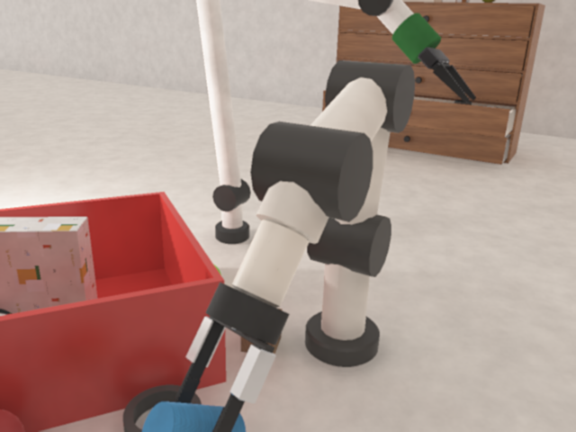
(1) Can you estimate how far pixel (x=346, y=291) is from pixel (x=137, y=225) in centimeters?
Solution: 47.4 centimetres.
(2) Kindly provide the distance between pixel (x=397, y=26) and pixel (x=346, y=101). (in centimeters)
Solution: 37.8 centimetres.
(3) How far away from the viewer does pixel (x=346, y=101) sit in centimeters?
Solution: 61.3 centimetres.
